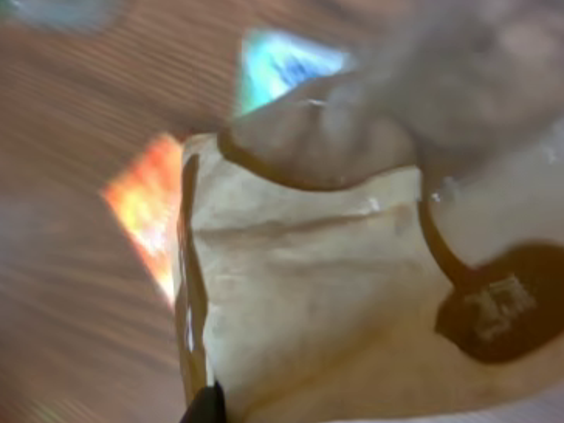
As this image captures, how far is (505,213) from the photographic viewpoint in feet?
0.630

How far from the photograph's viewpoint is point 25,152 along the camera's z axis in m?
0.289

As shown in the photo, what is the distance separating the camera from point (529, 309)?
194mm

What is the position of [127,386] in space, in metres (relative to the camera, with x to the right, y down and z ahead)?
(-0.095, 0.107, 0.296)

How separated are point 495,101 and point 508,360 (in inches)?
3.81

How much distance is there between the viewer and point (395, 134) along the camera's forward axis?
0.202m

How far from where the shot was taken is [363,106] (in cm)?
20.3

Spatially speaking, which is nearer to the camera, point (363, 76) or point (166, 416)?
point (363, 76)

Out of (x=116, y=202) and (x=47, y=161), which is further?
(x=47, y=161)

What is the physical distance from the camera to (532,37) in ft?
0.587

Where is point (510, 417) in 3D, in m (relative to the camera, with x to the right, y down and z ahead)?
(0.092, 0.083, 0.208)

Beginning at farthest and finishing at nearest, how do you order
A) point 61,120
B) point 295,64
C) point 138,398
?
point 138,398 > point 61,120 > point 295,64

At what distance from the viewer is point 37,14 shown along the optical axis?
0.713ft

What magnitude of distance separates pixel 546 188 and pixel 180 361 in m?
0.184

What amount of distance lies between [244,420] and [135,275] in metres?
0.210

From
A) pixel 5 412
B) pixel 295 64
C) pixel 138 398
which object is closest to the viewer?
pixel 295 64

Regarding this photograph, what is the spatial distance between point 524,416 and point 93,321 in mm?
230

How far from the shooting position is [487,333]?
19.6cm

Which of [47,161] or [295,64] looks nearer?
[295,64]

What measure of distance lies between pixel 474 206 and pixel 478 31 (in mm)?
62

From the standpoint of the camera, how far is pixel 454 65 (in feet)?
0.622

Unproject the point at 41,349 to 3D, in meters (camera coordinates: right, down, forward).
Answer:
(-0.163, 0.093, 0.323)

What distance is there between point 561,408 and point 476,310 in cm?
5.1
